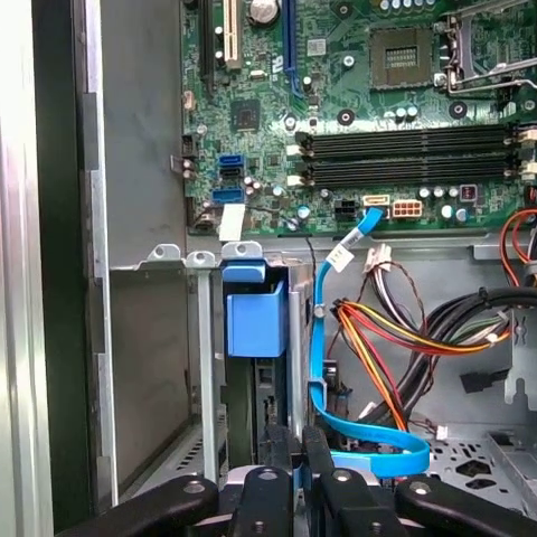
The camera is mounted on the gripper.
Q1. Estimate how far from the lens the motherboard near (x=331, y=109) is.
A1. around 31.2 cm

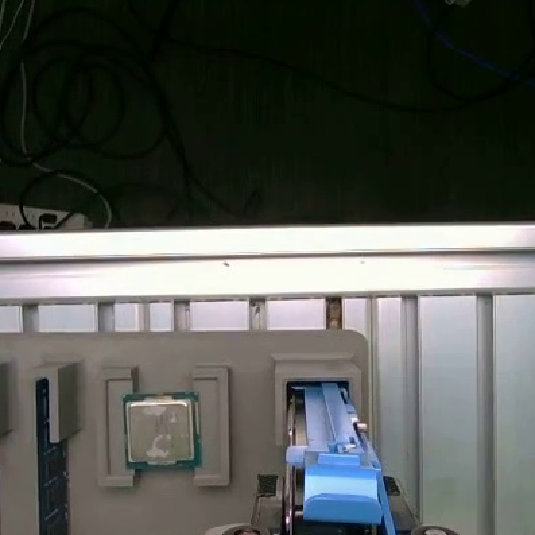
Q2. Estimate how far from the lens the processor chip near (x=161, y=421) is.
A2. around 26.0 cm

